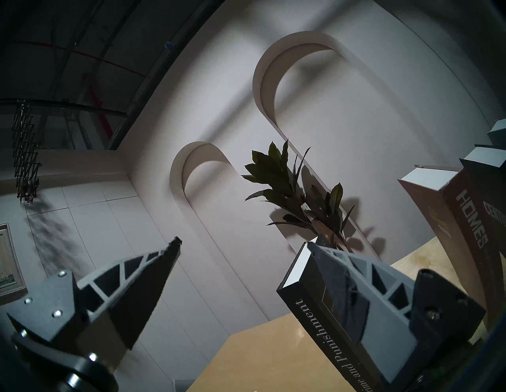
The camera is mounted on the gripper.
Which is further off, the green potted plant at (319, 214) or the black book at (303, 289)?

The green potted plant.

